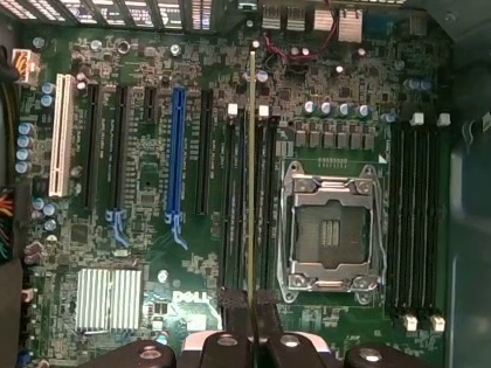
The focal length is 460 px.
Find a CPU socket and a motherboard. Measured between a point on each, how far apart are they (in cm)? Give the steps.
CPU socket: pixel (327, 237), depth ≈ 34.1 cm
Motherboard: pixel (132, 141), depth ≈ 33.9 cm
Difference across the image ≈ 16.1 cm
Depth difference = 34.1 - 33.9 = 0.2 cm
Total distance = sqrt(difference across the image^2 + depth difference^2) = sqrt(16.1^2 + 0.2^2) = 16.1 cm
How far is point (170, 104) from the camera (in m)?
0.342
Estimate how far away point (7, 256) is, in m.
0.306
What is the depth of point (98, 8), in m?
0.297
